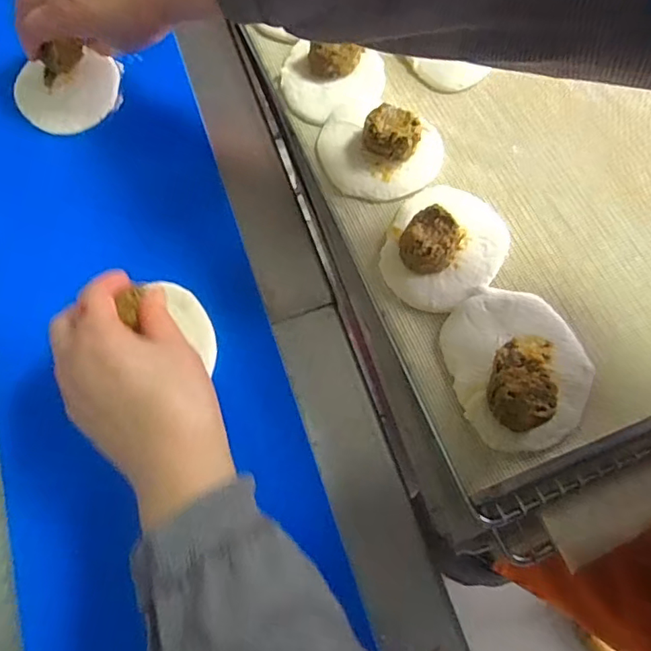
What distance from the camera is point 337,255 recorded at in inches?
15.73

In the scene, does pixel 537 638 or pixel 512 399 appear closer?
pixel 512 399

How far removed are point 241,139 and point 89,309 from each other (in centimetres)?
26.0

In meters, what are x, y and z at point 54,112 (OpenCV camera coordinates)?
(-0.233, -0.183, 0.450)

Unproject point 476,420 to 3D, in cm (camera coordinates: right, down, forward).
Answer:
(9.5, 5.9, 32.8)

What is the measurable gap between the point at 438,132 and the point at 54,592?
448 mm

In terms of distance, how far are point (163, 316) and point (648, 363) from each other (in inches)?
12.39

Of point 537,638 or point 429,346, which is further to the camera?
point 537,638

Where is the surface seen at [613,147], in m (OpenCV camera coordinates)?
(0.225, -0.139, 0.405)

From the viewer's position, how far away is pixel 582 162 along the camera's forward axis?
1.331 feet

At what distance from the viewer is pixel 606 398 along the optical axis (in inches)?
13.17

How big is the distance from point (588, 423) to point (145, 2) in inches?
16.14

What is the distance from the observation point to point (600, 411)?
332mm

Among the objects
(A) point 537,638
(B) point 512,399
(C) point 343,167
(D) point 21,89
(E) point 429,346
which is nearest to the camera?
(B) point 512,399

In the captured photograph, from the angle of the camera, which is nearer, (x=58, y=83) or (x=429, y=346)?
(x=429, y=346)

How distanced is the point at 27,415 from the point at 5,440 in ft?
0.08

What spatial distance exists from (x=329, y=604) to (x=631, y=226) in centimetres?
33.2

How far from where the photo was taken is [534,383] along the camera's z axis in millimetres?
309

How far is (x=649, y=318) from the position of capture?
1.170 ft

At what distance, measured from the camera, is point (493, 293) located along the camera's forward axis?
358mm

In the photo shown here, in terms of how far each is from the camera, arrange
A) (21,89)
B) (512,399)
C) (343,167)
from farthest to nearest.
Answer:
(21,89) > (343,167) > (512,399)

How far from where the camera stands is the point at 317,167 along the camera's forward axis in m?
0.40

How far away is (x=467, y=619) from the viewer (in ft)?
3.66
